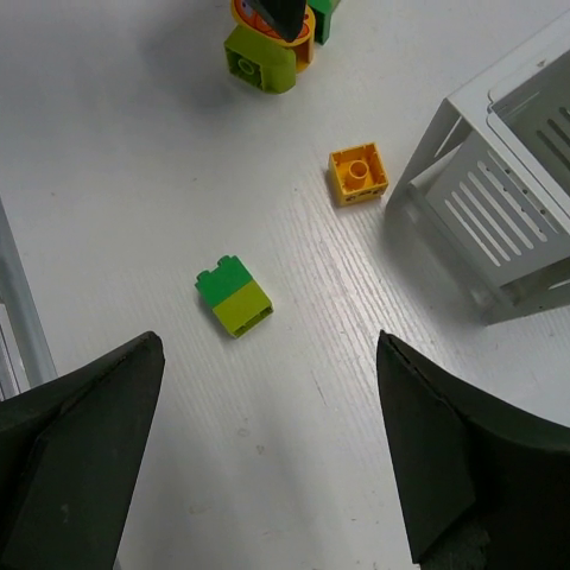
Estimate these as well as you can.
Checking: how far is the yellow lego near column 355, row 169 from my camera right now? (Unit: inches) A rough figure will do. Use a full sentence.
The distance between the lens and the yellow lego near column 355, row 169 is 13 in.
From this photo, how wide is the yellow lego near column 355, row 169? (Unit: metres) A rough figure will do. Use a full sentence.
A gripper closing on the yellow lego near column 355, row 169 needs an opening of about 0.04 m.
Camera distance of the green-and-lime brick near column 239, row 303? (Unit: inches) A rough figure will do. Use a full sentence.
In camera coordinates, the green-and-lime brick near column 239, row 303 has a depth of 11 in.
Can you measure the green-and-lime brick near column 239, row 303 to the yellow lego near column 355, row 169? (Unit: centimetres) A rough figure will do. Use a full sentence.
distance from the green-and-lime brick near column 239, row 303 to the yellow lego near column 355, row 169 is roughly 12 cm
